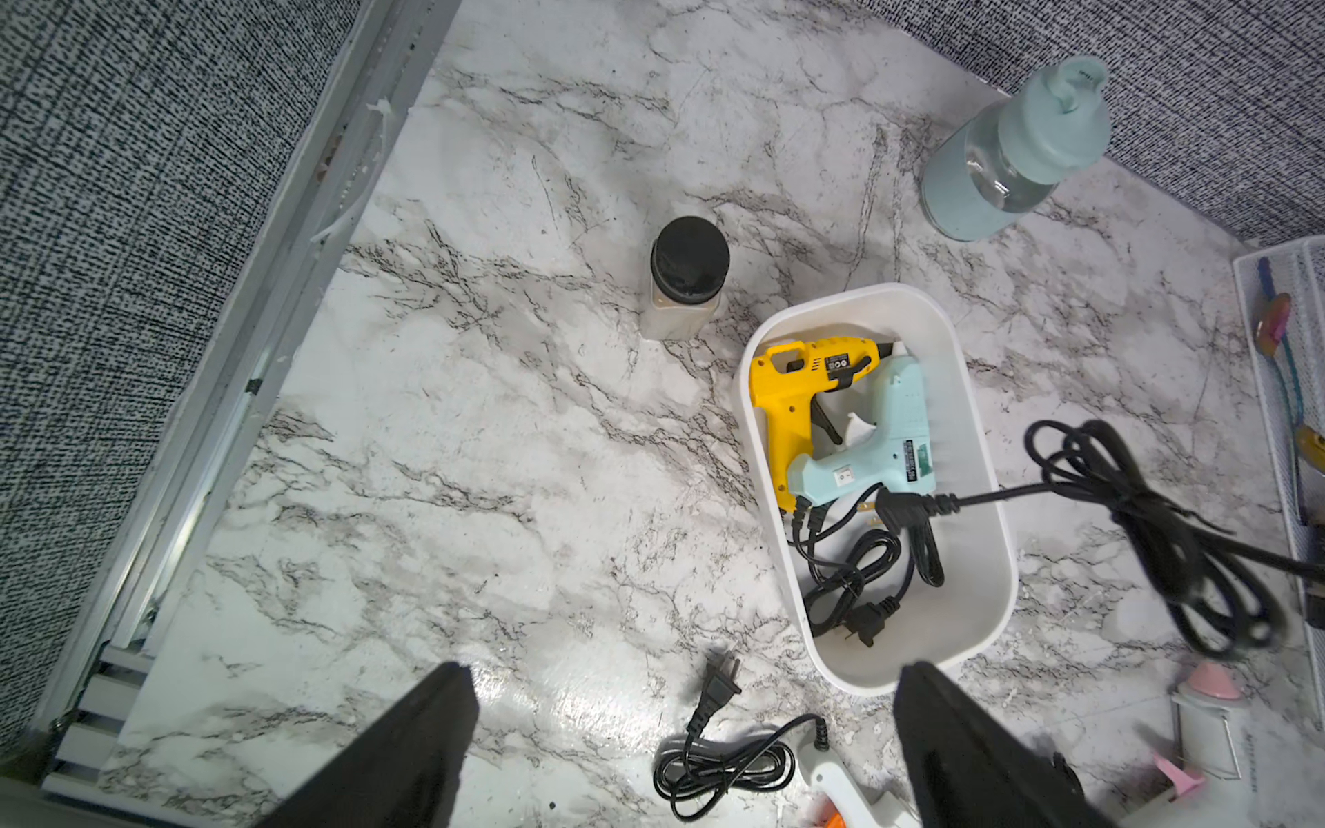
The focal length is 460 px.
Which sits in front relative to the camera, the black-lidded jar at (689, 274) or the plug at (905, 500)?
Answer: the black-lidded jar
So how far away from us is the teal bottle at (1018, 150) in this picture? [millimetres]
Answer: approx. 308 millimetres
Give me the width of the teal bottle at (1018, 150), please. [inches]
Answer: approx. 2.8 inches
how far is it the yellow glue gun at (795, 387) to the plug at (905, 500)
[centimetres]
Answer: approx. 10.5 centimetres
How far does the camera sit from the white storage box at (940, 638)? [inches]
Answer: approx. 13.3 inches
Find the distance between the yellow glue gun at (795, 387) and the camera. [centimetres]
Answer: approx. 33.0 centimetres
